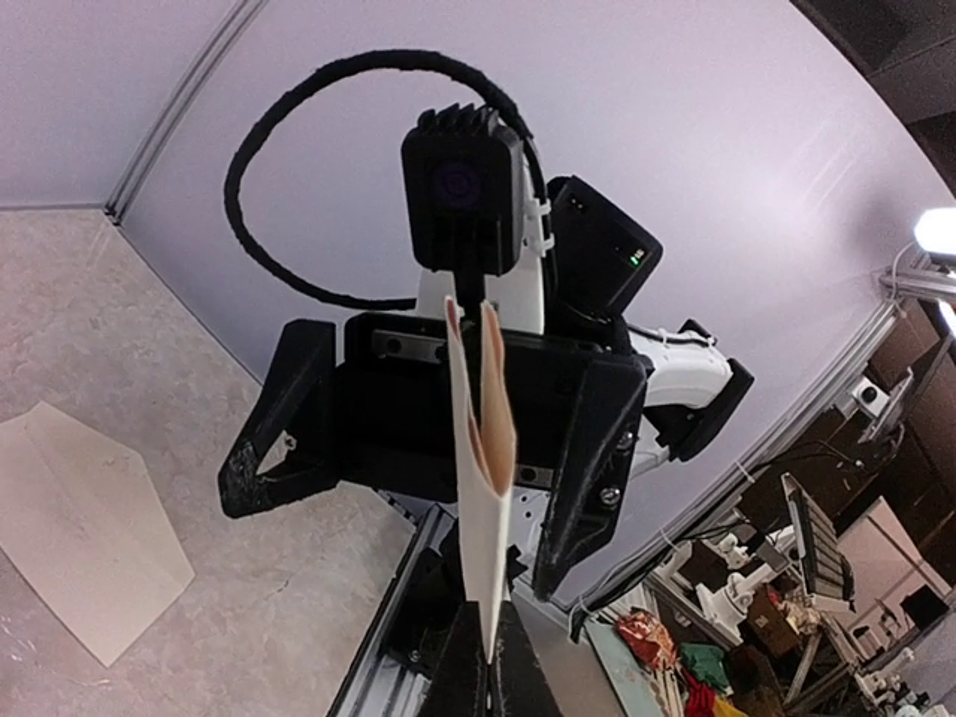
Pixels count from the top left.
* **the paper at pixel (x=87, y=534) sideways correction (millimetres):** 322 left
* **fingers to the paper at pixel (x=87, y=534) forward along the tool axis (millimetres):** 176
